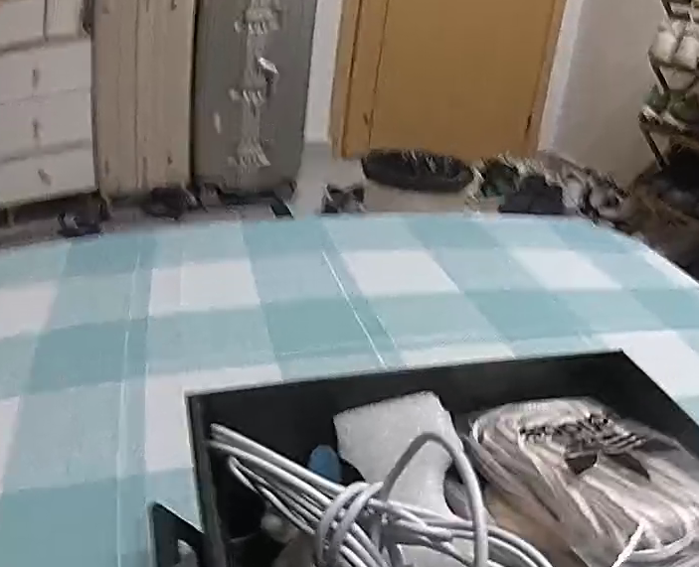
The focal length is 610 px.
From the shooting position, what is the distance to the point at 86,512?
0.234 m

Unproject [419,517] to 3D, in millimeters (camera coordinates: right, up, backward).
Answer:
(19, -65, -160)

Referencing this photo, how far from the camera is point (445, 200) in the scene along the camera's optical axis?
1.254 m

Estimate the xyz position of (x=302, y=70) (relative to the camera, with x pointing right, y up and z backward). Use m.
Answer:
(-0.158, 0.649, -1.778)

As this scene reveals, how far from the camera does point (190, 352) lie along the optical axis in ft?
1.149

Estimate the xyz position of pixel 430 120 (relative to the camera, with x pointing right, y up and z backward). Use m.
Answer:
(0.310, 0.691, -2.489)

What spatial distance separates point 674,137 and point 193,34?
4.641 feet

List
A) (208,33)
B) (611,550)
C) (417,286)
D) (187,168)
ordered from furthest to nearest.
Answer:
(187,168), (208,33), (417,286), (611,550)

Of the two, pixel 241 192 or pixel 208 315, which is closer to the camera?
pixel 208 315

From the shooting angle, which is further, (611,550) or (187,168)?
(187,168)

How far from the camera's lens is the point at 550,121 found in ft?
8.509

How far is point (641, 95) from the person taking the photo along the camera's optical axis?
6.660 ft

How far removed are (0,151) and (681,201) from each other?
78.88 inches

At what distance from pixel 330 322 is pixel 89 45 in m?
1.606

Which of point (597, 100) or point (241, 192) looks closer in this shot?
point (241, 192)

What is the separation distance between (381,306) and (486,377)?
193 mm

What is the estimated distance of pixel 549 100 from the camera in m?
2.548

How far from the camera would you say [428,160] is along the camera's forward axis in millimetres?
1430

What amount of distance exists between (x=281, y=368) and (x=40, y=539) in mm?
163

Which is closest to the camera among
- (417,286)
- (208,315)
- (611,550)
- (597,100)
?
(611,550)

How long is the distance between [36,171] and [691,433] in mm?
1904

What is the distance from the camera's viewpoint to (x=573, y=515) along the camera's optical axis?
0.156m

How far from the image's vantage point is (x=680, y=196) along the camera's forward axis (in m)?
1.577
